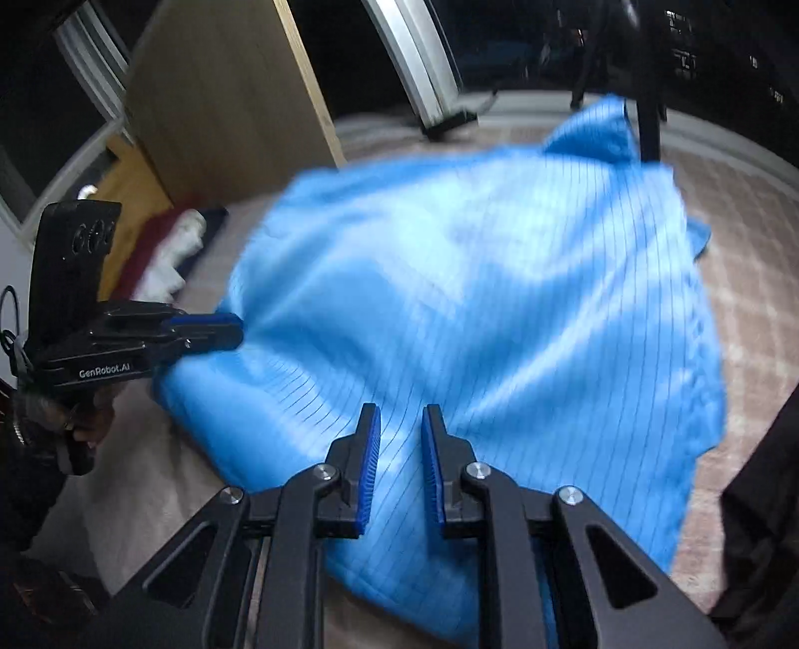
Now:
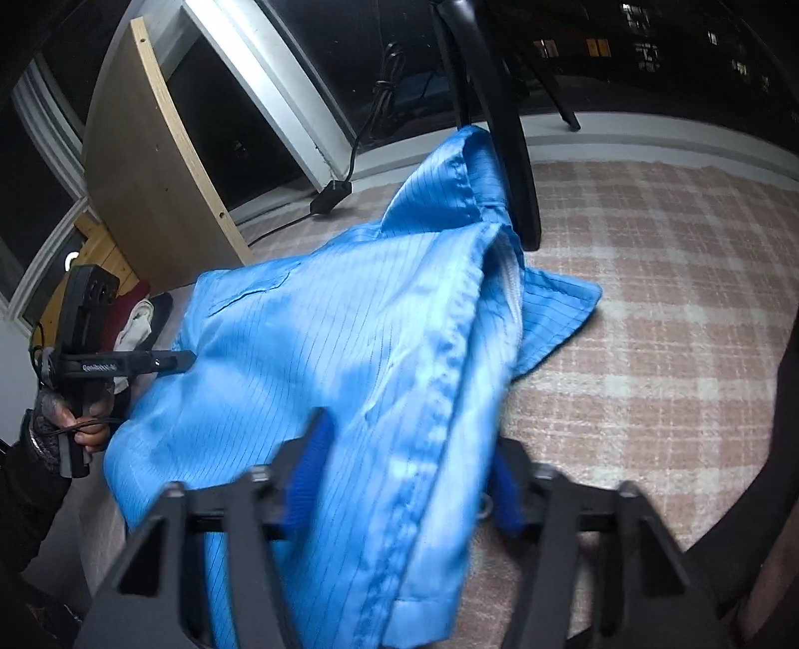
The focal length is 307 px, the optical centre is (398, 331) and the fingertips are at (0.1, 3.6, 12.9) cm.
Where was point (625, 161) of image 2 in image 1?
[701, 156]
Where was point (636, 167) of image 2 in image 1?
[709, 162]
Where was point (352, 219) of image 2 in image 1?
[473, 147]
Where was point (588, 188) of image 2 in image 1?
[679, 168]
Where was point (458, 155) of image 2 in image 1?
[623, 117]
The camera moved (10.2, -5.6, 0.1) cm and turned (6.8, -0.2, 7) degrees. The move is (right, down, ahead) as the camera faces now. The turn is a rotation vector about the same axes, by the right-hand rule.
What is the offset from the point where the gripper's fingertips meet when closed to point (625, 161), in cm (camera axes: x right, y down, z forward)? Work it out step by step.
In image 1: (701, 156)
Lens distortion: too large to triangulate
Estimated depth: about 17.0 cm
Right of the camera: about 18.7 cm
Down from the camera: about -14.0 cm
Offset = (right, down, depth) - fingertips = (18.7, -14.0, 17.0) - (0.1, 3.6, 12.9) = (18.6, -17.6, 4.1) cm
If I closed now, would that point be between the fingertips? no
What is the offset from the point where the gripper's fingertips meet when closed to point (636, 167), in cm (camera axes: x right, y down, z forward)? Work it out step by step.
In image 1: (709, 162)
Lens distortion: too large to triangulate
Estimated depth: about 16.2 cm
Right of the camera: about 19.1 cm
Down from the camera: about -13.1 cm
Offset = (right, down, depth) - fingertips = (19.1, -13.1, 16.2) - (0.1, 3.6, 12.9) = (19.0, -16.7, 3.3) cm
If I closed now, would that point be between the fingertips? no
